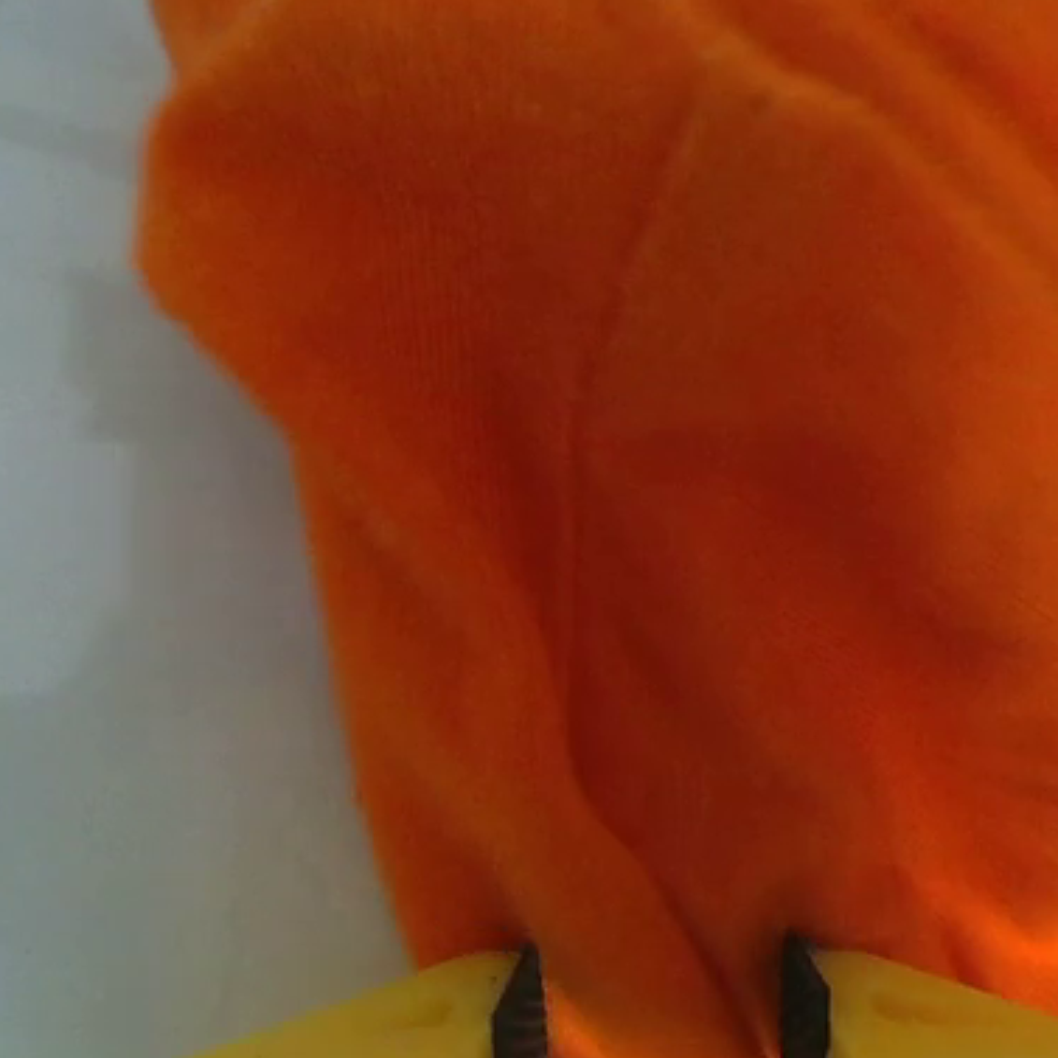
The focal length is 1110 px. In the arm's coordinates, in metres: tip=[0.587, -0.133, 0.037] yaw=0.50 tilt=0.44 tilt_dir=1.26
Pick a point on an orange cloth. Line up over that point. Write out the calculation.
Orange cloth: at (907, 413)
Spot straight below the gripper: (662, 1004)
Error right in the picture ~ 0.019 m
Error up in the picture ~ 0.049 m
Picture right, in the arm's axes = (cos(yaw), sin(yaw)) = (cos(0.50), sin(0.50)) = (0.878, 0.479)
Picture up, in the arm's axes = (-sin(yaw), cos(yaw)) = (-0.479, 0.878)
Move = error right * picture right + error up * picture up = 0.019 * (0.878, 0.479) + 0.049 * (-0.479, 0.878) = (-0.007, 0.052) m
New position = tip + move = (0.587, -0.133) + (-0.007, 0.052) = (0.580, -0.081) m
Distance to move = sqrt((-0.007)**2 + 0.052**2) = 0.052 m
Already lined up (within 0.02 m)? 0.052 >= 0.02, so no
